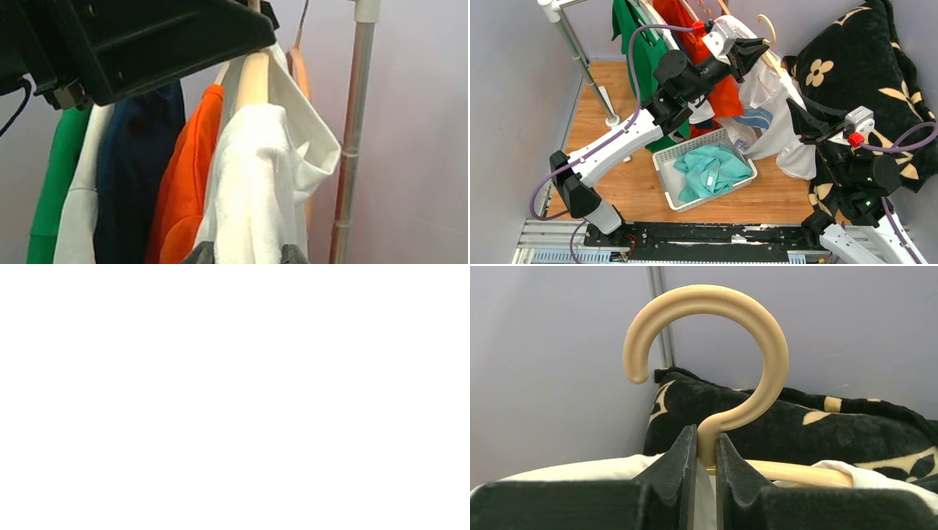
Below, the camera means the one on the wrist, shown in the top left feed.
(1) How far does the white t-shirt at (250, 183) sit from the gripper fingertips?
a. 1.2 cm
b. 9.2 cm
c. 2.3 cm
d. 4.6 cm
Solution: c.
